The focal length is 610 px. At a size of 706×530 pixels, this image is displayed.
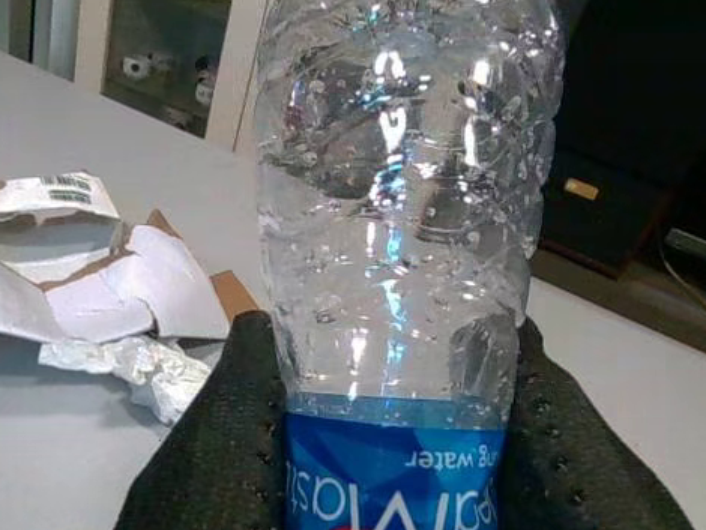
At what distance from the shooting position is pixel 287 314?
74 mm

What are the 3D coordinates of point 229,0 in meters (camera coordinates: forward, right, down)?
(1.027, -0.206, -0.439)

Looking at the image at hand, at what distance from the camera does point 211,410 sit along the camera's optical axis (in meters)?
0.065

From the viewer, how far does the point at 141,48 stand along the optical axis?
118.1 cm

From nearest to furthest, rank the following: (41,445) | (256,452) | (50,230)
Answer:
1. (256,452)
2. (41,445)
3. (50,230)

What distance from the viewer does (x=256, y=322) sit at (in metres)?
0.080

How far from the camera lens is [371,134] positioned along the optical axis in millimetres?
76

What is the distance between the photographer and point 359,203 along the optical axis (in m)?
0.075

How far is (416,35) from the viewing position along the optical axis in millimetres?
78

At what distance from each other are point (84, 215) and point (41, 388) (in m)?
0.131

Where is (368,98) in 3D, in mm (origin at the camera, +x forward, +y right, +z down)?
(77, 2, -21)

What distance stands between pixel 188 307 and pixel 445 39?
0.295 meters

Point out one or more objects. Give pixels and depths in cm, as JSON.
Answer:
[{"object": "blue label", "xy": [397, 523], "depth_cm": 6.2}]

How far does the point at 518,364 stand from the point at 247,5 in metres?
1.054

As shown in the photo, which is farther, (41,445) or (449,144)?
(41,445)

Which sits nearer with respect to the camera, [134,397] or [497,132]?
[497,132]

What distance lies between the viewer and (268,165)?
0.083m

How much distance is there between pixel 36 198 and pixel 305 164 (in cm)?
33.8
